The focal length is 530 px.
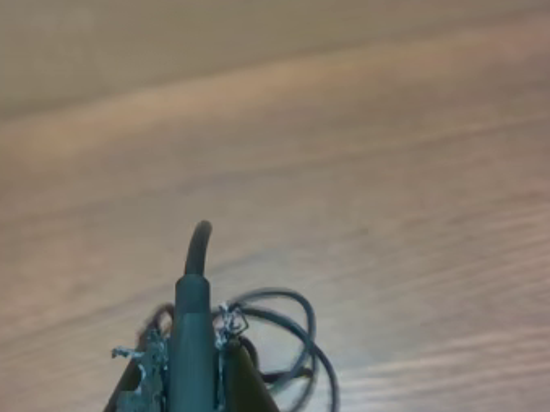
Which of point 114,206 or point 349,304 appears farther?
point 114,206

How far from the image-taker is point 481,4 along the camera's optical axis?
677 mm

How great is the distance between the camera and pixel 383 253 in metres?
0.492

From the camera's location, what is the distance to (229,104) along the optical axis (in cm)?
60.2

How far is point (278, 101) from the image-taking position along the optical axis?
0.603 metres

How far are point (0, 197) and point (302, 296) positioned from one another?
0.333 meters

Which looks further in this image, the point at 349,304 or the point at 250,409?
the point at 349,304

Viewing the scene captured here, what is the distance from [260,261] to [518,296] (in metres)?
0.216

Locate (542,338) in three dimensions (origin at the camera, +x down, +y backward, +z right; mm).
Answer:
(103, -449, 208)

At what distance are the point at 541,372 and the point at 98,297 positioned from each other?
0.365 meters

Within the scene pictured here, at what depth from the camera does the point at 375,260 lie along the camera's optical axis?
1.603 ft

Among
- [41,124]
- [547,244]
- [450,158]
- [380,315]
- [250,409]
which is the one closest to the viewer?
[250,409]

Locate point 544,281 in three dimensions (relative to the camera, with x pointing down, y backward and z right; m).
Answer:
(0.062, -0.477, 0.223)

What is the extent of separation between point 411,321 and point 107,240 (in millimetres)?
283

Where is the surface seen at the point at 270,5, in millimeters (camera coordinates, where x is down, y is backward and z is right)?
(-228, -589, -6)

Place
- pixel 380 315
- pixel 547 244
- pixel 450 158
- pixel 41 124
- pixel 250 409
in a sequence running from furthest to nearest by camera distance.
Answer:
pixel 41 124, pixel 450 158, pixel 547 244, pixel 380 315, pixel 250 409

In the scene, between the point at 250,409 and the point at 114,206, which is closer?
the point at 250,409

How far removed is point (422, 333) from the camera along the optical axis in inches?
17.74

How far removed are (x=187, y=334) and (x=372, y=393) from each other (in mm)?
369

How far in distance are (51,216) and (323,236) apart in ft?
0.899

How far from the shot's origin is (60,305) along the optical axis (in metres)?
0.462

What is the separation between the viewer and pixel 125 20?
551 mm

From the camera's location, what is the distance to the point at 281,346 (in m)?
0.444
